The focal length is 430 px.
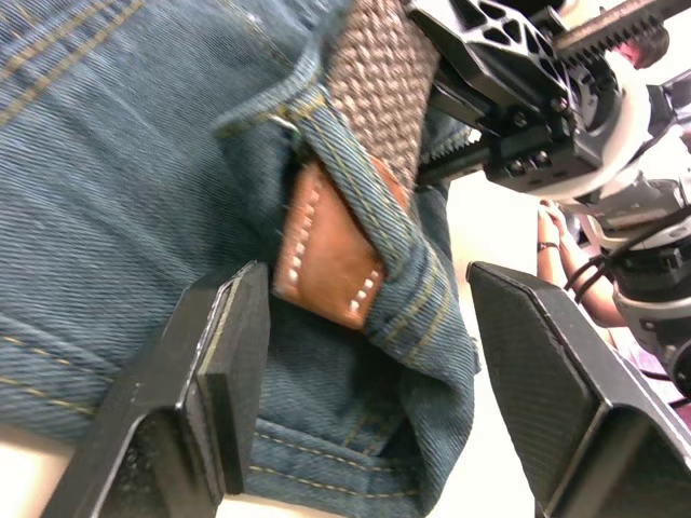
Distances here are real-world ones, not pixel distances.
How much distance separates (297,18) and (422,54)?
0.101 metres

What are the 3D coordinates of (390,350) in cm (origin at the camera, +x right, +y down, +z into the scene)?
(1.2, 2.3, 10.8)

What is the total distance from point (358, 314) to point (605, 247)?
0.238 metres

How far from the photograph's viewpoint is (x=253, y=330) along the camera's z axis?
3.04 inches

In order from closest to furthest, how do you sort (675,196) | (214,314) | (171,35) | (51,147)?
(214,314) → (51,147) → (171,35) → (675,196)

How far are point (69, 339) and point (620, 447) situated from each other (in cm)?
9.2

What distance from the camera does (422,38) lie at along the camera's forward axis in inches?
4.56

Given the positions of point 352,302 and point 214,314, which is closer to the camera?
point 214,314

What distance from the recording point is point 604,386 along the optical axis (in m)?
0.056

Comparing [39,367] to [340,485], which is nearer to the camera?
[39,367]

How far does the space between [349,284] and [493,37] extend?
0.294ft

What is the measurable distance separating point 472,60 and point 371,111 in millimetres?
41

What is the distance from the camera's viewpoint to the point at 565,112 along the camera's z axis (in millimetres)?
140

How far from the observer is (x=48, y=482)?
0.232ft

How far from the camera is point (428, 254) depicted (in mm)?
106

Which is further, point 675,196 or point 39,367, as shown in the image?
point 675,196

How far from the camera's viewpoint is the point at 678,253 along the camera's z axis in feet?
0.789

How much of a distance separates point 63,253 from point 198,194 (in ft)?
0.116

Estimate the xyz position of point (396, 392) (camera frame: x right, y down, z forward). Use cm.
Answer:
(1.6, 4.0, 12.6)

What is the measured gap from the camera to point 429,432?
12.1cm

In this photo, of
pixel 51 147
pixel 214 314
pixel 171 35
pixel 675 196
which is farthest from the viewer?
pixel 675 196

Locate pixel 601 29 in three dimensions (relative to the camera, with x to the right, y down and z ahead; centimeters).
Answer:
(8.5, -7.5, 13.6)

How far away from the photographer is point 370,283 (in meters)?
0.099
